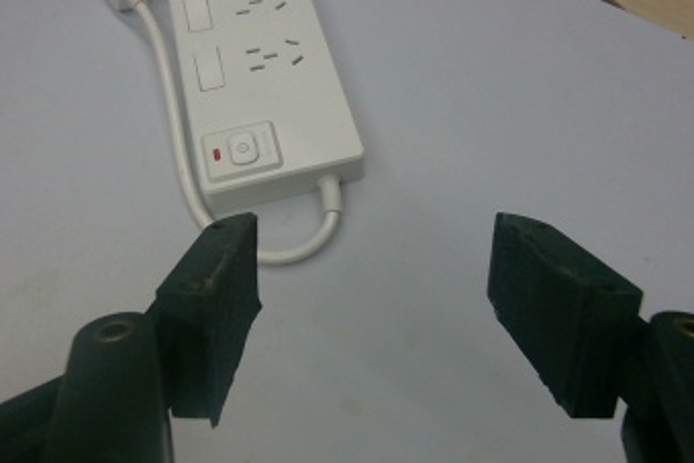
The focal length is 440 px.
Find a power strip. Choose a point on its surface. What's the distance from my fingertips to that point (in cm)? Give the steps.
Where the fingertips would meet: at (368, 251), depth ≈ 11.2 cm
Power strip: at (272, 127), depth ≈ 23.2 cm
Forward = object depth − fingertip depth = 23.2 − 11.2 = 12.0 cm
Right of the fingertips ≈ -4.1 cm
Down from the fingertips ≈ -5.6 cm
Total distance = √(forward² + right² + down²) = √(12.0² + (-4.1)² + (-5.6)²) = 13.9 cm
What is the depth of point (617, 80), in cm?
27.5
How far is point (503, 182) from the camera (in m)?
0.248
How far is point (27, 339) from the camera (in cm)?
21.4
